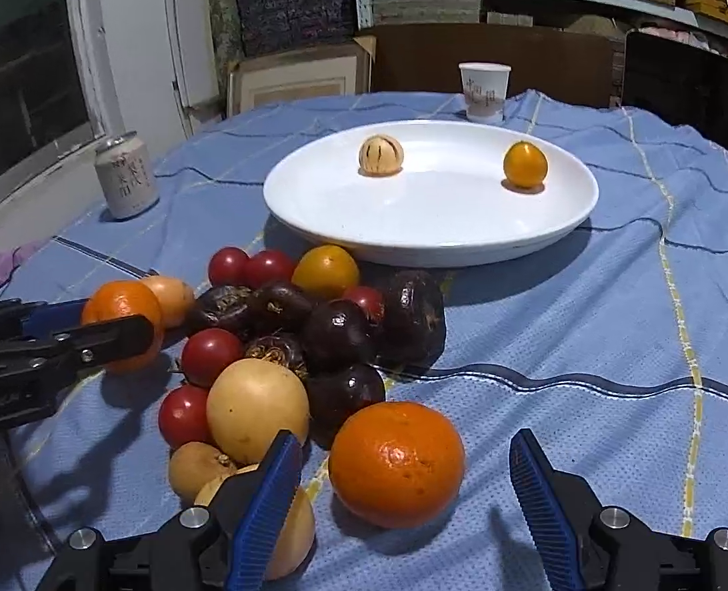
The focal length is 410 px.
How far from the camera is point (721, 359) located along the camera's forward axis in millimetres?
157

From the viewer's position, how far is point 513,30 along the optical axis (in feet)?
3.62

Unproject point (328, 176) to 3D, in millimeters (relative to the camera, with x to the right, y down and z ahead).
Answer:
(-34, -109, 365)

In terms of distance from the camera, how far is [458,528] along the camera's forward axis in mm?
125

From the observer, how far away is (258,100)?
151.7 cm

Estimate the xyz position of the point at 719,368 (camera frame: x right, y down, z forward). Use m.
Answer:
(0.185, 0.034, 0.153)

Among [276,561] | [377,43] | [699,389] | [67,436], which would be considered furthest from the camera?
[377,43]

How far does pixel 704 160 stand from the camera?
392 millimetres

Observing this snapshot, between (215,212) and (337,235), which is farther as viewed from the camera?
(215,212)

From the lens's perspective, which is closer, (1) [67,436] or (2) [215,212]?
(1) [67,436]

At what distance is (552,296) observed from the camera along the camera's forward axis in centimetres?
21.6

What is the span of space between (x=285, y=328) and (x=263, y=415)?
0.06m

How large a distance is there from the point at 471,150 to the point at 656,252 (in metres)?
0.21

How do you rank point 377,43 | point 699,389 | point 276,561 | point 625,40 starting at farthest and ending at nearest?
point 377,43, point 625,40, point 699,389, point 276,561

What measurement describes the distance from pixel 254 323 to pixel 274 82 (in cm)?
156.9

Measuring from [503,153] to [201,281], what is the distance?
29.2 cm

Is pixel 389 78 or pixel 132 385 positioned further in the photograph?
pixel 389 78

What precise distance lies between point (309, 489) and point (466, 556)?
0.07 meters

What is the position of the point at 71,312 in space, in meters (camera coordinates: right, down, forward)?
(-0.160, 0.005, 0.182)

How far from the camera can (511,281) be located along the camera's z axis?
235mm

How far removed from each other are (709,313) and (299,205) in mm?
302

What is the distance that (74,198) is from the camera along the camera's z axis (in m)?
1.14

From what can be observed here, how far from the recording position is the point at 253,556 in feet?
0.23
